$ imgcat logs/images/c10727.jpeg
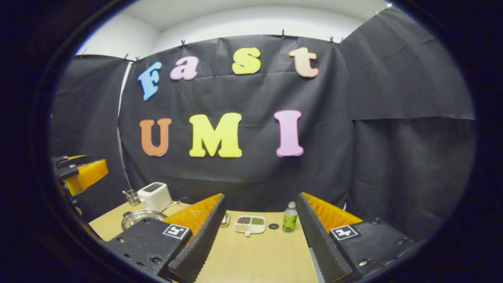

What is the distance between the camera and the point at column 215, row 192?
35.3 inches.
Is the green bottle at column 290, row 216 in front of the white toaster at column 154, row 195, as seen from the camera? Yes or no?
Yes.
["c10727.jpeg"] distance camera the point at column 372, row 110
21.5 inches.
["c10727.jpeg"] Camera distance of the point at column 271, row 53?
31.1 inches.
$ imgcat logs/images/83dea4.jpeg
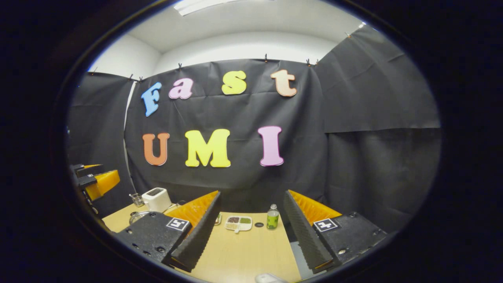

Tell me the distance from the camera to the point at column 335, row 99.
26.3 inches.
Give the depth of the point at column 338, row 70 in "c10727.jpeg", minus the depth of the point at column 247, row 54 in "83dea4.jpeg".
-4.7 inches.
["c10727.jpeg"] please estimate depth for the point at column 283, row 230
21.6 inches.
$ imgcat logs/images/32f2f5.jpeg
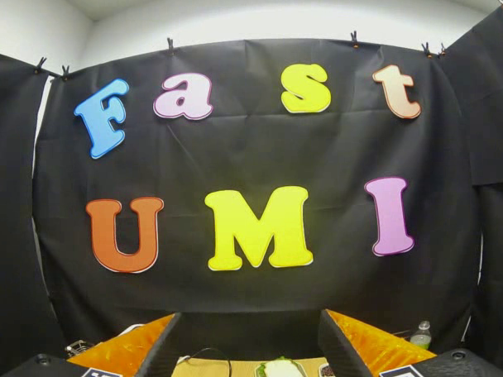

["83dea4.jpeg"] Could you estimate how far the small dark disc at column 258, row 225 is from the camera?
23.7 inches.
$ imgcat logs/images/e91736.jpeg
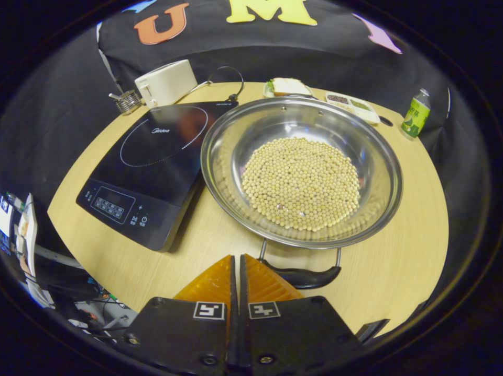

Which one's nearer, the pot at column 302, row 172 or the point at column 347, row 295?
The point at column 347, row 295.
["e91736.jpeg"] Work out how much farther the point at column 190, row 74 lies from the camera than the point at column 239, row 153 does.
8.3 inches.
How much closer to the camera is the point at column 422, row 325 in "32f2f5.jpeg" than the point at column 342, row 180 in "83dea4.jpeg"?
6.7 inches.
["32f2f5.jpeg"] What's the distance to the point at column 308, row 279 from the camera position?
30.8 inches.
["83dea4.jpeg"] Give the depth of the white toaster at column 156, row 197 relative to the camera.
23.0 inches.
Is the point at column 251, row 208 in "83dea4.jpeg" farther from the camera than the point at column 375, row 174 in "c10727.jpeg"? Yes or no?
Yes.
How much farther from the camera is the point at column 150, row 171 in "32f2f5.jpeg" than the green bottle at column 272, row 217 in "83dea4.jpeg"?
13.4 inches.
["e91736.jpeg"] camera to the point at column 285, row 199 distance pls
8.9 inches.
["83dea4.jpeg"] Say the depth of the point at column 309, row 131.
33.3 inches.
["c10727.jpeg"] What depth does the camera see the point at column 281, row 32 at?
29.8 inches.
